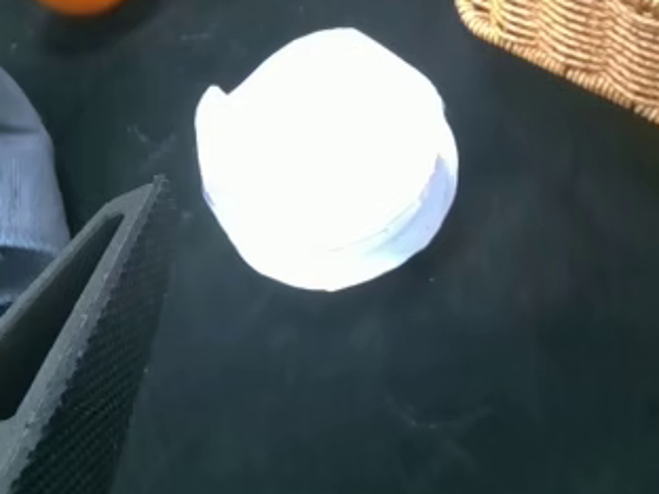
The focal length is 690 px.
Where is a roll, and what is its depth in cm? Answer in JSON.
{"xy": [328, 157], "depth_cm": 26.6}
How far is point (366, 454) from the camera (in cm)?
24.8
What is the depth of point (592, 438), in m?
0.234
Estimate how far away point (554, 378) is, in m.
0.245
